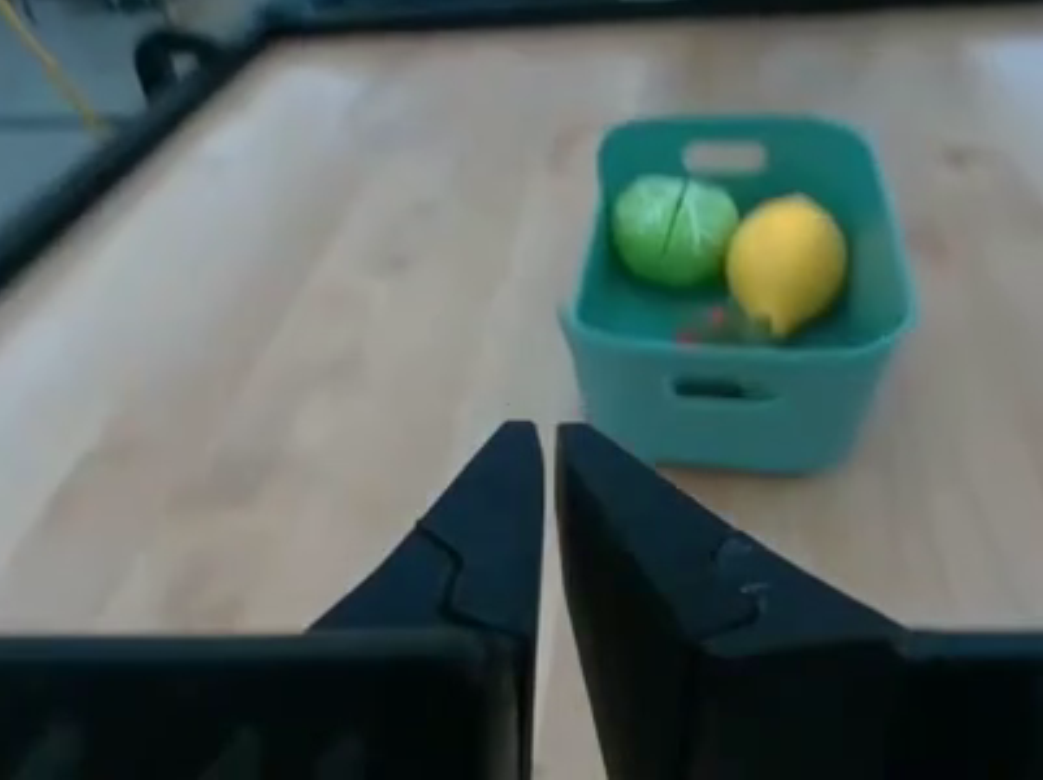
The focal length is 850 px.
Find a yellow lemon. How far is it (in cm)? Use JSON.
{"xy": [786, 261], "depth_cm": 30.2}
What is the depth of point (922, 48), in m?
0.53
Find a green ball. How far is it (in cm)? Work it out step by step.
Location: (674, 230)
Opposite edges: (657, 283), (683, 177)
Size in the image = sqrt((683 - 657)^2 + (283 - 177)^2) = 109 px
Actual size: about 4.5 cm
Distance = focal length * actual size / size in the image = 850 * 4.5 / 109 = 35.1 cm
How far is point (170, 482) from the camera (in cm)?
30.3
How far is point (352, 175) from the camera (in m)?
0.48
